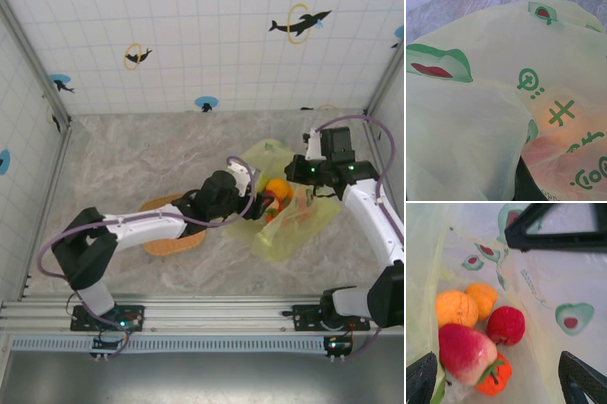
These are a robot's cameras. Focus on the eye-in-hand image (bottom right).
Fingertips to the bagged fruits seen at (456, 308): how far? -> approximately 13 centimeters
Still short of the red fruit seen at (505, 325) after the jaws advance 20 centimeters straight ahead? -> nope
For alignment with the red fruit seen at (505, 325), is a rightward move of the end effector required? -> yep
